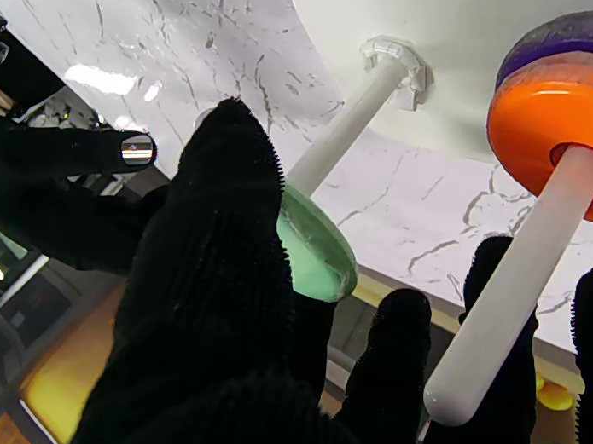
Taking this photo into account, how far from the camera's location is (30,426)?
0.993 metres

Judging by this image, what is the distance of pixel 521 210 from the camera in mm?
235

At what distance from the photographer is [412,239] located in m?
0.366

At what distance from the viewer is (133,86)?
52.1 centimetres

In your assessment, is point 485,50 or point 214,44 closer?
point 485,50

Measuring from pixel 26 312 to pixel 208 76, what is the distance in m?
1.083

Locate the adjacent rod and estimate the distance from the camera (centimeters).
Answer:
(513, 290), 8.8 centimeters

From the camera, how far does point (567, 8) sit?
0.313ft

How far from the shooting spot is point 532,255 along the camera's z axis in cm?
9.1

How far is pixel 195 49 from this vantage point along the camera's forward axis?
337 millimetres

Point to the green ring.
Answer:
[315,255]

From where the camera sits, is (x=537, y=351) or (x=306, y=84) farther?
(x=537, y=351)

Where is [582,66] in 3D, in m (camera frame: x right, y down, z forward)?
(0.055, -0.030, 0.082)

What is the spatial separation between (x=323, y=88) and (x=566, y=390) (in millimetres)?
488

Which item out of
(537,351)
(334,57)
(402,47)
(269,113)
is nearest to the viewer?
(402,47)

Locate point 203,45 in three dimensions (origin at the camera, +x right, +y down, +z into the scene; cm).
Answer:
(-6.1, -11.9, 32.3)

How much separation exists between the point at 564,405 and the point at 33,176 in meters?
0.576

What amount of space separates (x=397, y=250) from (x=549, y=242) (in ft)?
1.066

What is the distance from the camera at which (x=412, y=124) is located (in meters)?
0.172

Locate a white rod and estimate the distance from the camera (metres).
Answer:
[342, 131], 0.145 metres
